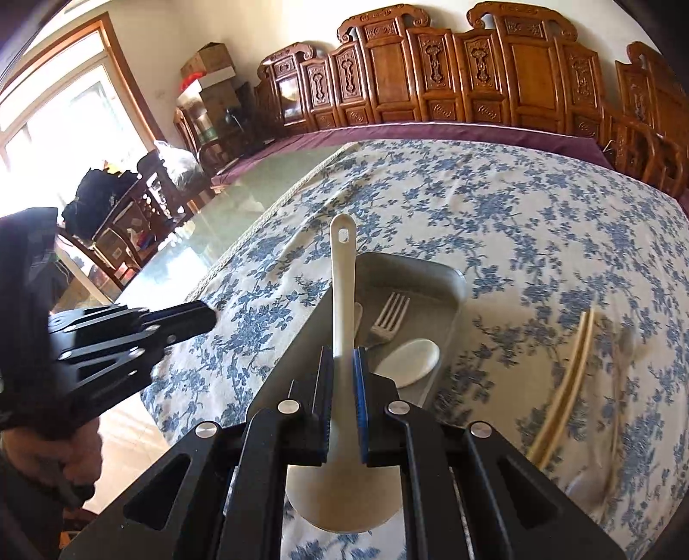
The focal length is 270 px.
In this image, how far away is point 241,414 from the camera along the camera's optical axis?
0.815 ft

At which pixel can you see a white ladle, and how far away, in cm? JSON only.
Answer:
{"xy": [343, 276], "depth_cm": 14.9}

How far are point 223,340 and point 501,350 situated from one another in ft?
1.075

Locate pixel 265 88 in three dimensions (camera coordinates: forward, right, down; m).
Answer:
(1.411, -0.548, -1.427)

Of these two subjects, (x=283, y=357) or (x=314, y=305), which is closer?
(x=283, y=357)

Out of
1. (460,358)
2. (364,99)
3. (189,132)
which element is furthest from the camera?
(189,132)

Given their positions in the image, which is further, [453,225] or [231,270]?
[231,270]

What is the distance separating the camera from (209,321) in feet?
0.546

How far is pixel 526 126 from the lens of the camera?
0.783 metres

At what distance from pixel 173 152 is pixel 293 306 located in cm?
194.5

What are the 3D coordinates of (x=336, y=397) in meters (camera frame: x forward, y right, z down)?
(0.115, -0.003, 0.049)

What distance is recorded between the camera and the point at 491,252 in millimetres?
291

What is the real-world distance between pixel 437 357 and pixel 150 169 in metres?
1.323

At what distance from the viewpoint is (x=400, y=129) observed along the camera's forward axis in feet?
3.365

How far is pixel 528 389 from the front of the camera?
0.180 metres

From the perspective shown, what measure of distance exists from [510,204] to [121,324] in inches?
19.15

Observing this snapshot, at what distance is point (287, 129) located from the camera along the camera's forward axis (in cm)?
155.2

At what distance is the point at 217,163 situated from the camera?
4.836ft
